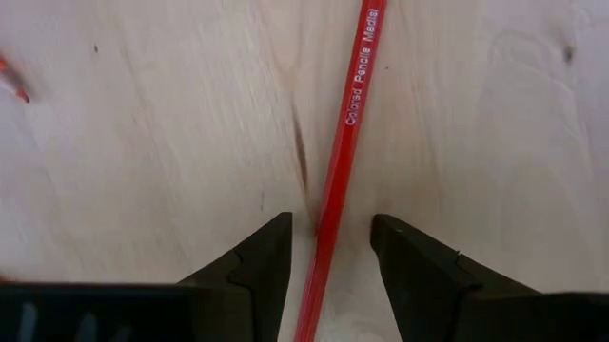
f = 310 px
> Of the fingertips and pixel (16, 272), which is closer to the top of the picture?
the fingertips
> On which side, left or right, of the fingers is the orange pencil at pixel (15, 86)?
left
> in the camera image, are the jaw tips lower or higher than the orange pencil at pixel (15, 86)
lower
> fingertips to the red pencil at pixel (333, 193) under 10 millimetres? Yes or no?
no
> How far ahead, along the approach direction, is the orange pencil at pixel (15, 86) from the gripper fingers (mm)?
6 millimetres
